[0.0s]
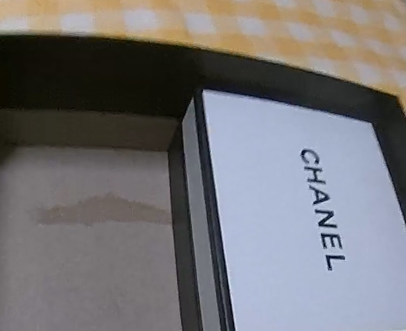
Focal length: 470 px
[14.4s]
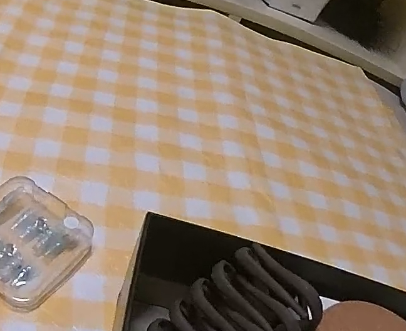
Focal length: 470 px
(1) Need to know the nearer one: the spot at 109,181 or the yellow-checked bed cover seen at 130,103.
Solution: The spot at 109,181
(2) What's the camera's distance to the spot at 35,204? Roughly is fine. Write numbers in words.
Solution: Twenty-nine centimetres
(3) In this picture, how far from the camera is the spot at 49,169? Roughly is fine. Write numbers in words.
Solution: Thirty-two centimetres
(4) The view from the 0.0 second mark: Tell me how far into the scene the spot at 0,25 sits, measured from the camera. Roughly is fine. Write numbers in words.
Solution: Twenty-five centimetres
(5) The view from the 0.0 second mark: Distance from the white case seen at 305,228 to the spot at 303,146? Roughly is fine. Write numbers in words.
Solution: Four centimetres
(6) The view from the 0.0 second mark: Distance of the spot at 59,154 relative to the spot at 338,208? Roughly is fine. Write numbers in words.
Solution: Thirteen centimetres
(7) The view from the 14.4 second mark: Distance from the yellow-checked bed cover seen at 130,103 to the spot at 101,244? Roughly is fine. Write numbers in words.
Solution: Sixteen centimetres
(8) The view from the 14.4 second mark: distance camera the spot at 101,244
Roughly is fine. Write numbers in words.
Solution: Twenty-nine centimetres
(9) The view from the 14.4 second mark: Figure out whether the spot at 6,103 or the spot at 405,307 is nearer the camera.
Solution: The spot at 405,307
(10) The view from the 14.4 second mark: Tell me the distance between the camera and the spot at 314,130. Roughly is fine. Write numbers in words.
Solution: Fifty centimetres
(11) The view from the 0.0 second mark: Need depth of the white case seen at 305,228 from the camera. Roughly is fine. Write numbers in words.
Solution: Seventeen centimetres
